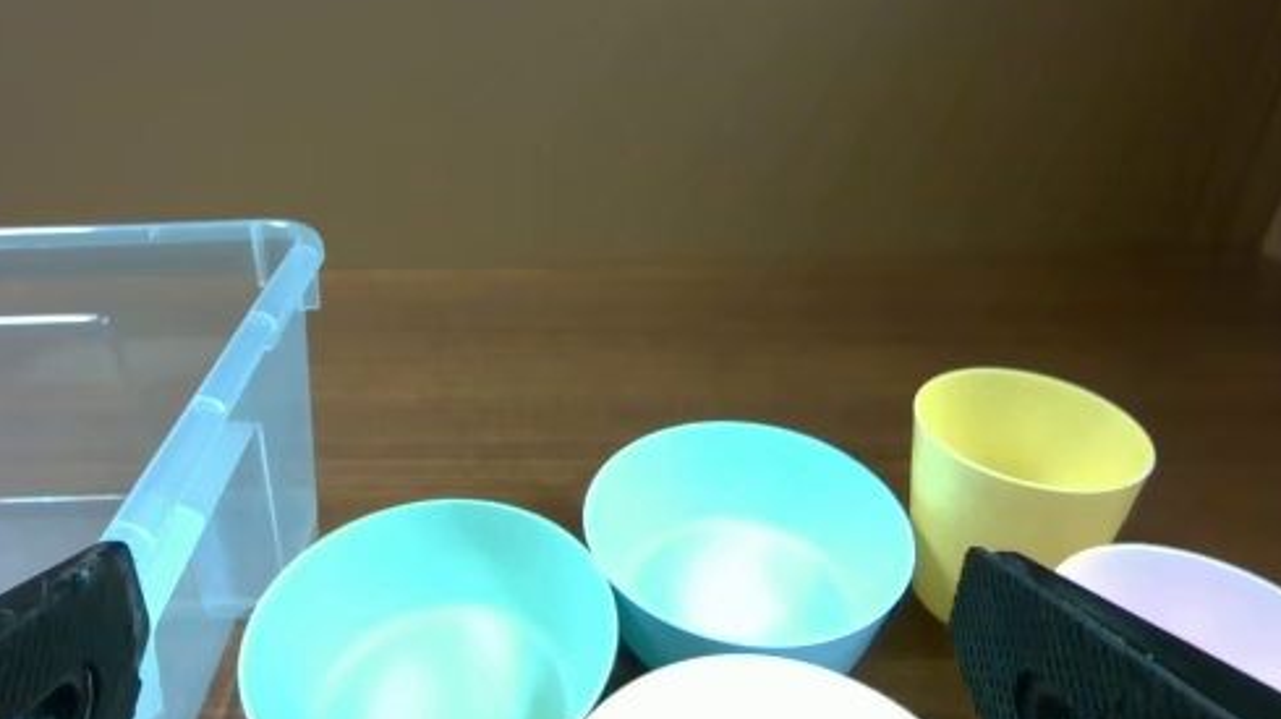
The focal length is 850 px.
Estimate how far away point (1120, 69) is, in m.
0.60
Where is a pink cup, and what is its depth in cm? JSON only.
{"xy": [1214, 605], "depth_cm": 23.9}
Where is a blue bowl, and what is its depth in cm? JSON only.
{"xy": [748, 532], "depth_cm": 36.8}
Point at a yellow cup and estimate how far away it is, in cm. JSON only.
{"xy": [1033, 453], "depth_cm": 33.8}
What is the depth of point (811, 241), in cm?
64.8
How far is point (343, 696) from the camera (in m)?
0.29
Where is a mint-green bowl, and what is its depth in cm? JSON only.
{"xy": [430, 644], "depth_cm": 31.6}
